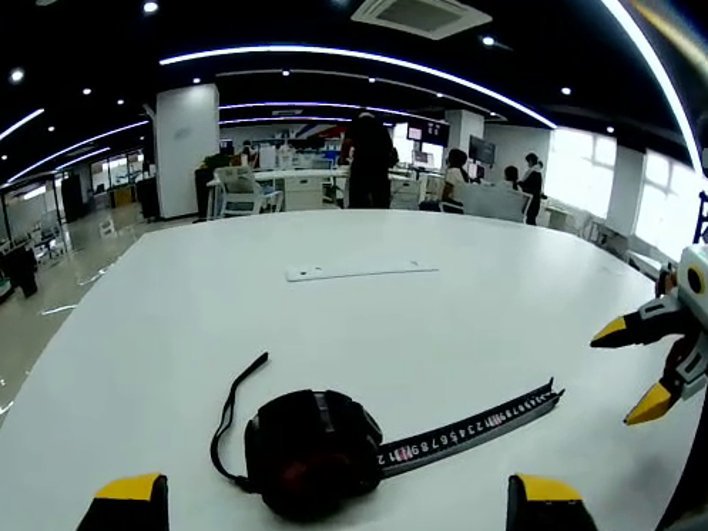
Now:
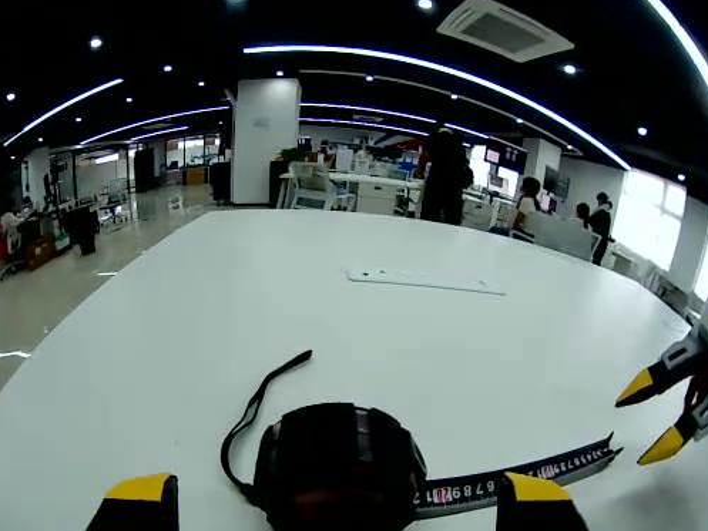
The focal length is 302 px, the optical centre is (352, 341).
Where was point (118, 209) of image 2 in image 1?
[53, 243]
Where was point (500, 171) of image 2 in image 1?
[424, 147]
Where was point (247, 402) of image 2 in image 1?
[222, 408]
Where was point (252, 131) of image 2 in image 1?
[174, 142]
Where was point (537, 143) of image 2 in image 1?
[459, 114]
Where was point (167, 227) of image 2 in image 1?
[103, 253]
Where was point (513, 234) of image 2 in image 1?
[443, 206]
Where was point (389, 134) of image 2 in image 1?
[310, 125]
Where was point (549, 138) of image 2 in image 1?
[471, 108]
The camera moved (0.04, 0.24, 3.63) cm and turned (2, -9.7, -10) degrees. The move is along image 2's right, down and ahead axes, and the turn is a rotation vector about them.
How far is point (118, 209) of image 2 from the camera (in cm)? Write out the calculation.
Same point in image 1: (53, 243)
Lens distortion: too large to triangulate
Estimated depth ~ 373.5 cm
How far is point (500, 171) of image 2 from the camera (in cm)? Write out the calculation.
Same point in image 1: (424, 147)
Lens distortion: too large to triangulate
Estimated depth ~ 309.2 cm
